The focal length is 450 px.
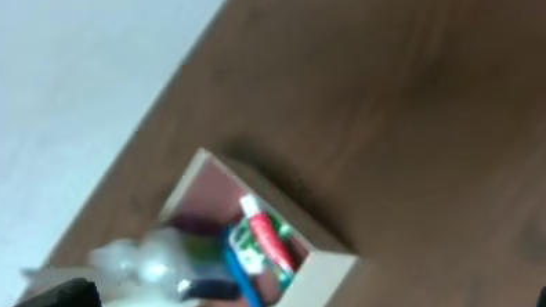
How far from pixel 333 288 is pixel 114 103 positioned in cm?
43.6

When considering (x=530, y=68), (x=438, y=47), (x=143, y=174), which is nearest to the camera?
(x=530, y=68)

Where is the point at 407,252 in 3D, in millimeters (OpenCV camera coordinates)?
(132, 97, 430)

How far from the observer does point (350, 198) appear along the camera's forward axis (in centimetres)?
48.3

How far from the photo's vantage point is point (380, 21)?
1.706 feet

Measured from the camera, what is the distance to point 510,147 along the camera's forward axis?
1.304 feet

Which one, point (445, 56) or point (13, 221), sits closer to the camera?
point (445, 56)

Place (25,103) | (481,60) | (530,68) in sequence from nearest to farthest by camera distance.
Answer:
(530,68), (481,60), (25,103)

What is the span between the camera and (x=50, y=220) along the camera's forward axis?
75.4 centimetres

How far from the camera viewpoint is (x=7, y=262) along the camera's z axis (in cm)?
75.8

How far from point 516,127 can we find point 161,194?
0.479 meters

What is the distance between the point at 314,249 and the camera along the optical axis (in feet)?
1.296

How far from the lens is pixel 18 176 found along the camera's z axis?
2.221ft

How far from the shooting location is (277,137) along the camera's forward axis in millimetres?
567

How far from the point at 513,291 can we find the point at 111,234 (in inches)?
22.38

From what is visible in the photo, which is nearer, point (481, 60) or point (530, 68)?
point (530, 68)

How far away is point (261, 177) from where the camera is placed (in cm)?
55.1

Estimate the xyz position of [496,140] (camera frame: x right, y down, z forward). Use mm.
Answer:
(211, -12, 406)

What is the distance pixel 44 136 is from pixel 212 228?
11.31 inches

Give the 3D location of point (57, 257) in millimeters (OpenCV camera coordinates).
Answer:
(-359, 175, 781)

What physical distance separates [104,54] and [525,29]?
0.525 meters

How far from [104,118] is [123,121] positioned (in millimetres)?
31

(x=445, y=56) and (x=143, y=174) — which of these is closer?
(x=445, y=56)
